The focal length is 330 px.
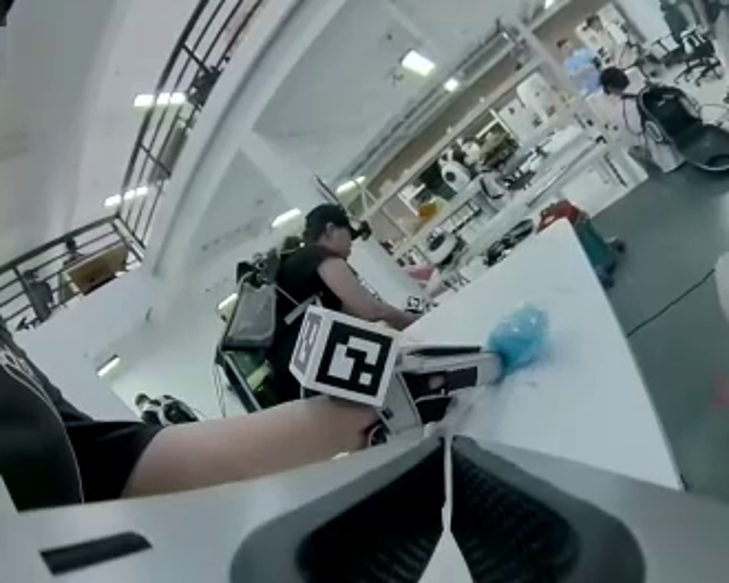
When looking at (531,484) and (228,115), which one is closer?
(531,484)

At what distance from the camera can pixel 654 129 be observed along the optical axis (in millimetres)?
1357

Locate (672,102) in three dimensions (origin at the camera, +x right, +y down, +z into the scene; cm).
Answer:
(175.1, -114.5, 125.9)

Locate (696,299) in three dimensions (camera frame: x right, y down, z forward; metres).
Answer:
(1.206, 0.041, 0.848)

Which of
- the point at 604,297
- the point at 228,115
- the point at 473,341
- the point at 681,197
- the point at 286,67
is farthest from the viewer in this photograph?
the point at 228,115

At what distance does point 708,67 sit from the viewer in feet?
7.664

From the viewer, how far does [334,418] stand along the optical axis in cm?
30.1

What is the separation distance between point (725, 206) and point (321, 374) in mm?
1864

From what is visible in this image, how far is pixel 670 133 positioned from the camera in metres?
1.283

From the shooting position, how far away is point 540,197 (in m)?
2.168

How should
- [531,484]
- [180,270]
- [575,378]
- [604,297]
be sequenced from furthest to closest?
[180,270] → [604,297] → [575,378] → [531,484]

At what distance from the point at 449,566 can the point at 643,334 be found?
1.279 meters

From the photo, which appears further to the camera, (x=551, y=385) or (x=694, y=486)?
(x=694, y=486)

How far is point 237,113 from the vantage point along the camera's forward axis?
263.4cm

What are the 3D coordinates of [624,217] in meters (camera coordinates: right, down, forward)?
(1.637, -0.480, 1.686)

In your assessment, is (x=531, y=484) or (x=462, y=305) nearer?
(x=531, y=484)

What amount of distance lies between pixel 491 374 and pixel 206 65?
146.53 inches

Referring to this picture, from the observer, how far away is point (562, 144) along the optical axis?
2384 mm

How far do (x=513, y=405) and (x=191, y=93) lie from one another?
12.829ft

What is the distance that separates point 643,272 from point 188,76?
406.6 cm

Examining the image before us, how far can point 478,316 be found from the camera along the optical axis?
50.9cm

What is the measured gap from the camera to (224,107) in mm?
2571

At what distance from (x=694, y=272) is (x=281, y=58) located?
2951 mm
